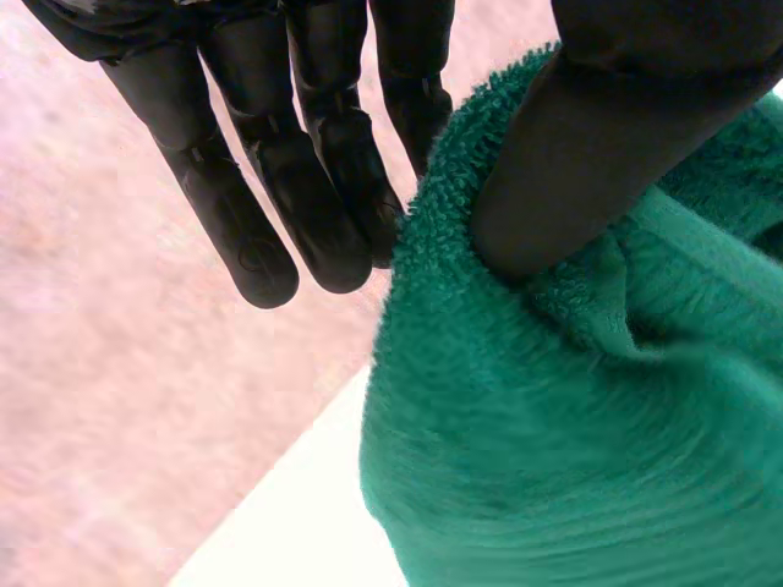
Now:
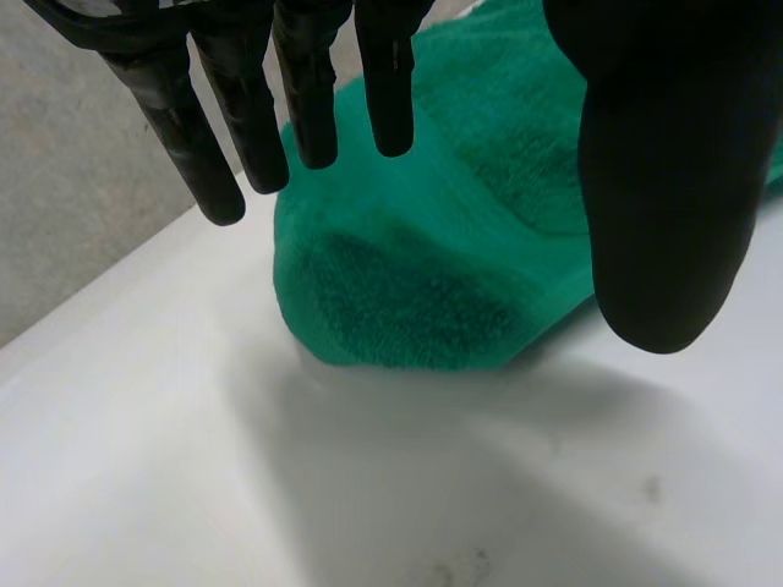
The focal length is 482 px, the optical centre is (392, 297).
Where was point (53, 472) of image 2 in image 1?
out of view
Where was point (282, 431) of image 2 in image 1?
out of view
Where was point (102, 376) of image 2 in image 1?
out of view
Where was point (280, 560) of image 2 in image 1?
out of view
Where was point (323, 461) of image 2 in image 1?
out of view
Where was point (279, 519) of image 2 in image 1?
out of view
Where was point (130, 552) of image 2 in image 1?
out of view
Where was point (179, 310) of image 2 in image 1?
out of view
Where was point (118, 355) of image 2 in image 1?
out of view
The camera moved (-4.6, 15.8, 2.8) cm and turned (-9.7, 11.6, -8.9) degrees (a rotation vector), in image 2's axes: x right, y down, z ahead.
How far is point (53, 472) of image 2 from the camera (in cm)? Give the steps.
In image 1: out of view, so can't triangulate
Depth ≈ 23.7 cm
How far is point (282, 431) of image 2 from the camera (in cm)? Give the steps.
In image 1: out of view, so can't triangulate
Depth ≈ 18.7 cm
